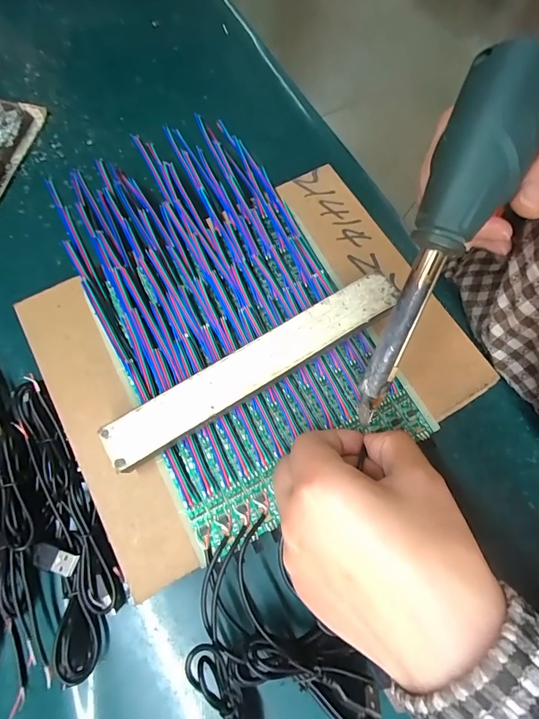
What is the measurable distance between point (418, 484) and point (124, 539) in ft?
0.54

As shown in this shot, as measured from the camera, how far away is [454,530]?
146 mm

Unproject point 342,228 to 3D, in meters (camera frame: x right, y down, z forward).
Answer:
(0.056, -0.100, 0.286)

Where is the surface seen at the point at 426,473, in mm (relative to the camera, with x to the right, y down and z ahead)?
(73, 53, 172)

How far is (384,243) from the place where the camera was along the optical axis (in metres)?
0.28

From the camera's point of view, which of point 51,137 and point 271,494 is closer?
point 271,494

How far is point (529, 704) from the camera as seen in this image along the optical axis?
111 millimetres

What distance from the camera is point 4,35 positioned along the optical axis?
1.247 feet

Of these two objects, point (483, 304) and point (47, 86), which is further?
point (47, 86)

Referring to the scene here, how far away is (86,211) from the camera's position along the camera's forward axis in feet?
0.90

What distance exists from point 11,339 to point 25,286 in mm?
46

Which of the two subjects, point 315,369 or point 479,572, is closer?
point 479,572

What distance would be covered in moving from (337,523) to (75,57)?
49.6 cm

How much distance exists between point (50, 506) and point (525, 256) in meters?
0.33

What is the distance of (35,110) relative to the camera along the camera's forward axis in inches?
13.74

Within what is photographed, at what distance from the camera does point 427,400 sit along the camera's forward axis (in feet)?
0.79

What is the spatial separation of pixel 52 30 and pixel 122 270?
33.3 centimetres

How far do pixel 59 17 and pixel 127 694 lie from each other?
0.60m

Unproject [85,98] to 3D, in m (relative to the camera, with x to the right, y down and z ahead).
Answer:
(-0.184, -0.261, 0.371)

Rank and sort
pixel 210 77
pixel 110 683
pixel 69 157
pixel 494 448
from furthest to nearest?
pixel 210 77 > pixel 69 157 > pixel 494 448 > pixel 110 683

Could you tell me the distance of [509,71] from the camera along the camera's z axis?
15.9cm

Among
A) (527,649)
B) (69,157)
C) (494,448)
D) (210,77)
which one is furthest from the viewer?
(210,77)

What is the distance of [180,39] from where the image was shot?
398mm
